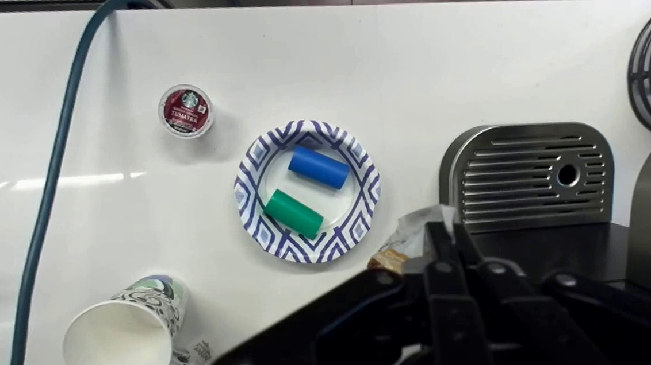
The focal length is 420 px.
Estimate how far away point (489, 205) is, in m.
0.472
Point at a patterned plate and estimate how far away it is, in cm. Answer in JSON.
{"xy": [364, 229], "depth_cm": 45.6}
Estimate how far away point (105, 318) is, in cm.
38.9
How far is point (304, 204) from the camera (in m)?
0.464
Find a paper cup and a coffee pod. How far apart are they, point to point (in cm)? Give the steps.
Paper cup: at (119, 347), depth ~ 41.2 cm
Coffee pod: at (186, 111), depth ~ 39.9 cm
Difference across the image ~ 23.9 cm
Depth difference = 41.2 - 39.9 = 1.3 cm
Straight-line distance = sqrt(difference across the image**2 + depth difference**2) = sqrt(23.9**2 + 1.3**2) = 23.9 cm
